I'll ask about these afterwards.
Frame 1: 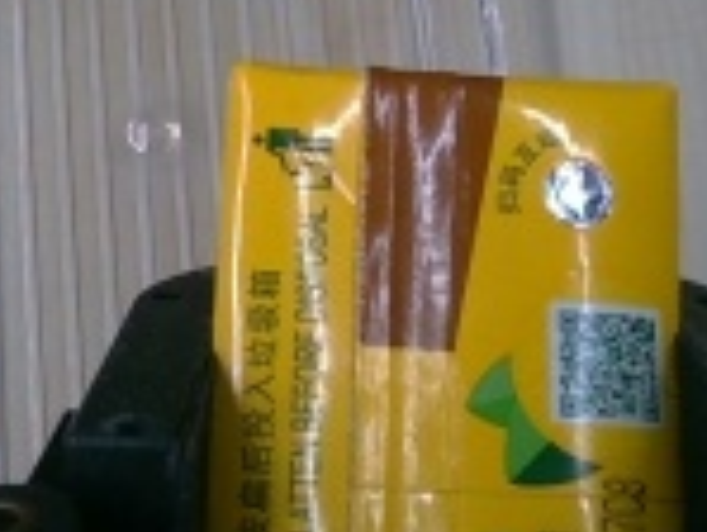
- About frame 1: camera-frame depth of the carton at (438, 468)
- 3.1in
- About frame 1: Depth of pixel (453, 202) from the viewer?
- 3.3in
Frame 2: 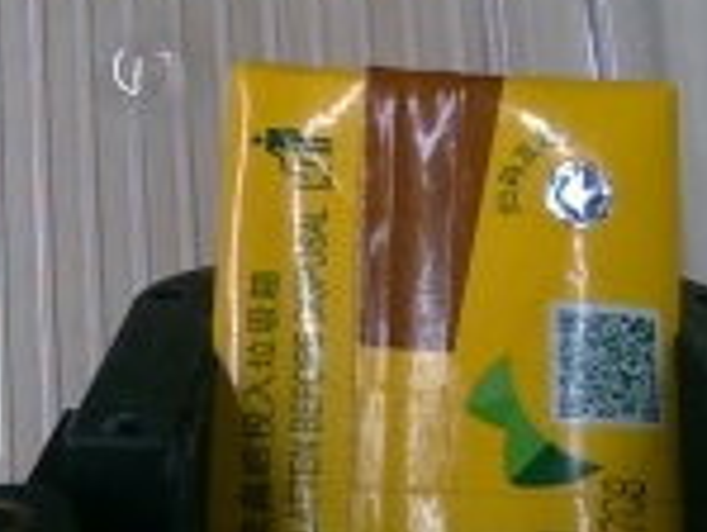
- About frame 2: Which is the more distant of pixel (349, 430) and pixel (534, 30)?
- pixel (534, 30)
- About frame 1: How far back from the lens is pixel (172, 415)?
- 2.8in
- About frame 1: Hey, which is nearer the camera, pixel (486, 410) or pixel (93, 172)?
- pixel (486, 410)
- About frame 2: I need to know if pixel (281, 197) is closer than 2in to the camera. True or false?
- false
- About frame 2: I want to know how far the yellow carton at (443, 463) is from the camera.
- 2.7in
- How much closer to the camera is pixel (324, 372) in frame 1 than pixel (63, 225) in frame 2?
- 5.4in
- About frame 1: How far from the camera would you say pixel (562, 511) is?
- 3.1in
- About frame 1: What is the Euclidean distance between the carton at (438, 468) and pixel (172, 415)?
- 0.8in
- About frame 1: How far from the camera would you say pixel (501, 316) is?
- 3.2in
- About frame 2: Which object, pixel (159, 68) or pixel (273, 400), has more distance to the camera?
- pixel (159, 68)
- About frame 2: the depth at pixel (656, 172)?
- 3.0in
